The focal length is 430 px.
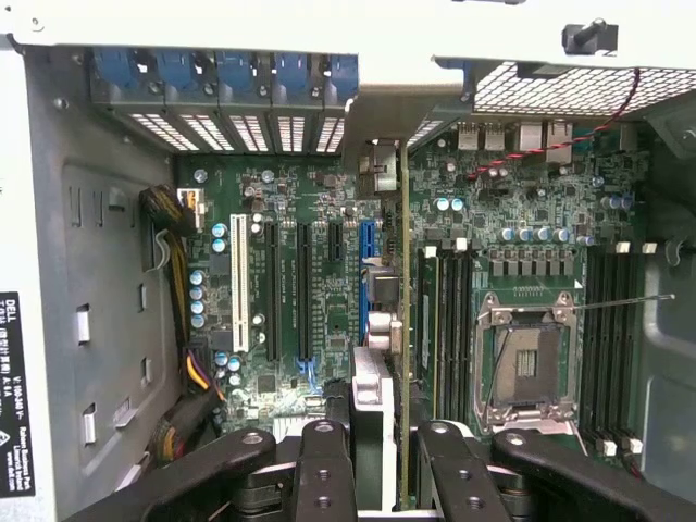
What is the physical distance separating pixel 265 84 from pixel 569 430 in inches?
11.68

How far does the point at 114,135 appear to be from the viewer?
0.597ft

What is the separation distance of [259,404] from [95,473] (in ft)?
0.421

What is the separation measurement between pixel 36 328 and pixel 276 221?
0.161m

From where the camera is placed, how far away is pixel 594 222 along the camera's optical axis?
11.82 inches

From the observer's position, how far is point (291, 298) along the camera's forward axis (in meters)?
0.279

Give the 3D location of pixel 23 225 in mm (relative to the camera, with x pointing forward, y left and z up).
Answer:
(126, 96, 12)

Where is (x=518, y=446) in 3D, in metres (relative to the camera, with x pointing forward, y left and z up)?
(0.097, -0.039, -0.041)

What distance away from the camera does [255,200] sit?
0.270 meters

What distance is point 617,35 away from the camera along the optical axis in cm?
13.7

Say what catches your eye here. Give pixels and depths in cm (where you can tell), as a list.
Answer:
- open processor socket [532, 364]: 30.2 cm
- gpu [405, 283]
- green motherboard [327, 218]: 27.9 cm

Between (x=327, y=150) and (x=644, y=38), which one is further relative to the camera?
(x=327, y=150)

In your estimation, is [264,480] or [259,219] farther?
[259,219]

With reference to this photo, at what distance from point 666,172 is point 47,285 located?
35.6cm

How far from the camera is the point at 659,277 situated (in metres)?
0.301

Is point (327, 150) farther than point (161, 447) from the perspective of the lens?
Yes

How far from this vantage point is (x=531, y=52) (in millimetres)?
133

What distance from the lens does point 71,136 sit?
147 millimetres
